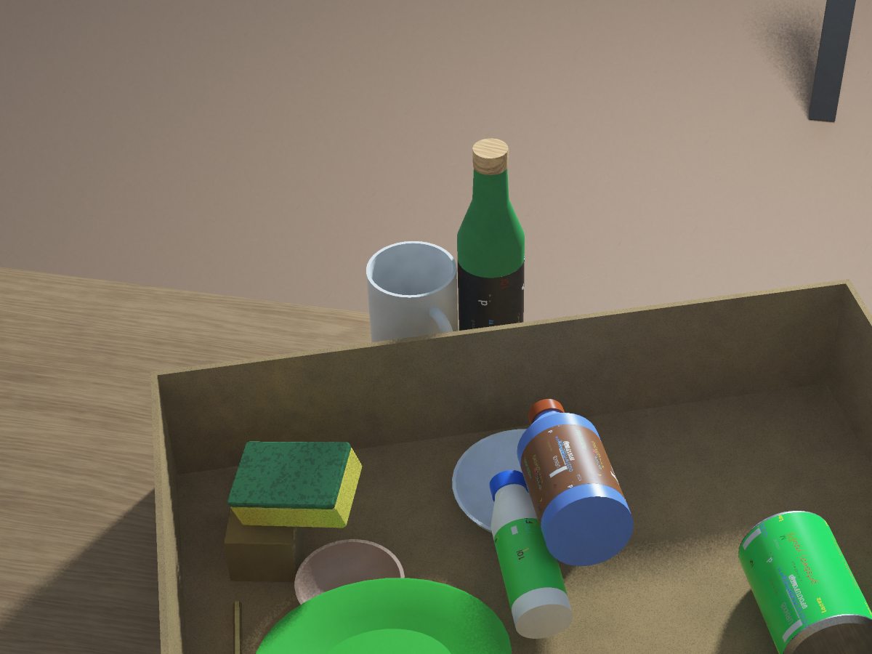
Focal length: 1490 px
Could you check if the sponge at (295, 484) is closer to the camera than 2.1 metres? Yes.
Say the depth of the mug at (411, 278). In m, please. 1.38 metres.
How far apart, point to point, are the sponge at (295, 484) and the bottle at (527, 561), in m? 0.19 metres.
Give me the depth of the bottle at (527, 561). In m, please. 1.12 metres.
How do point (653, 39) and point (572, 204) compare, which is closer to the camera? Point (572, 204).
What distance separates point (275, 456) from the camera, in m? 1.17 metres.
